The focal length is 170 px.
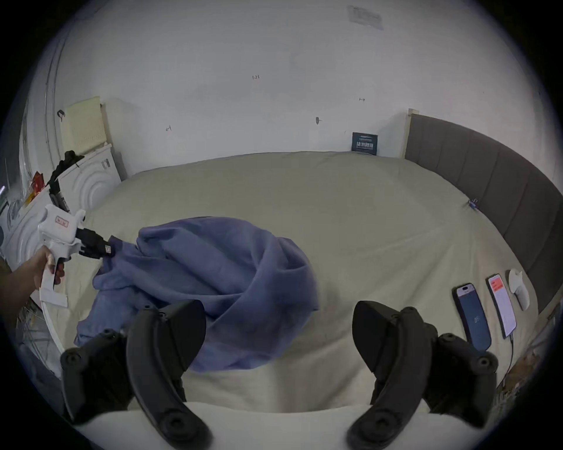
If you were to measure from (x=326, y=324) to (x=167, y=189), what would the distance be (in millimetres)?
735

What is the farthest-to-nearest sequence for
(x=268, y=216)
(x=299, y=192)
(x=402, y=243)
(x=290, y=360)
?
1. (x=299, y=192)
2. (x=268, y=216)
3. (x=402, y=243)
4. (x=290, y=360)

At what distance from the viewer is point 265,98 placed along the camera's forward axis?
75.5cm

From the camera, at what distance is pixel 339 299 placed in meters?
0.213

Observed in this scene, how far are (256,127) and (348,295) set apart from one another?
0.966 metres

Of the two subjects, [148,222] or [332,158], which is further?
[332,158]

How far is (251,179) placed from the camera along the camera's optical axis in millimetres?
570

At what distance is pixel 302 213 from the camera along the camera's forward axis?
1.255 feet

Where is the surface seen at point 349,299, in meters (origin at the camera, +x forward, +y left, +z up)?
(0.211, -0.098, -0.107)

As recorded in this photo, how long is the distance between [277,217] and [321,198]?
140mm

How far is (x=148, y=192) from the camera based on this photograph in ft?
1.969

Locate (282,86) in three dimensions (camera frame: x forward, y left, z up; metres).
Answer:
(0.708, -0.003, 0.767)

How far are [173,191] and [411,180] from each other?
0.938m

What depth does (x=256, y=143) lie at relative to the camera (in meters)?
0.918

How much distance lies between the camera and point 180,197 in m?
0.507

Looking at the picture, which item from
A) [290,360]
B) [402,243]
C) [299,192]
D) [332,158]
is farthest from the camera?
[332,158]

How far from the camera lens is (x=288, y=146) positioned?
3.047 ft

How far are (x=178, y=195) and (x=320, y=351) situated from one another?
2.003 feet

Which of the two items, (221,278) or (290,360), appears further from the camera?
(221,278)

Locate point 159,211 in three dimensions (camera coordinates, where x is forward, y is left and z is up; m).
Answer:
(0.443, 0.397, 0.046)

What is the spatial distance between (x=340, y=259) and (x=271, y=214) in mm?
189

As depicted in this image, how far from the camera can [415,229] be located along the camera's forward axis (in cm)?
30.3

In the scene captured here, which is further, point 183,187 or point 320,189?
point 183,187
